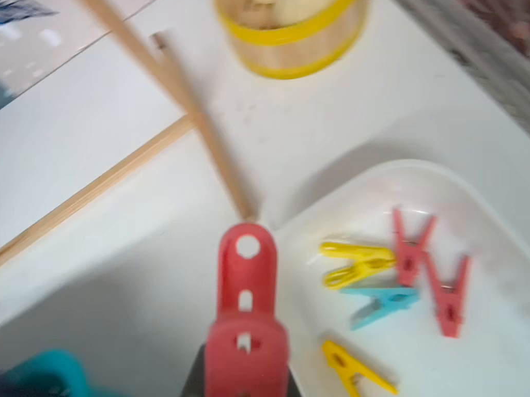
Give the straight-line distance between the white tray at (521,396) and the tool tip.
24.3 centimetres.
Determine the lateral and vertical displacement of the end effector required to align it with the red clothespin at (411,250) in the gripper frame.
13.3 centimetres to the right / 8.8 centimetres down.
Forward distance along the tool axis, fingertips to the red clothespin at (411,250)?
15.0 centimetres.
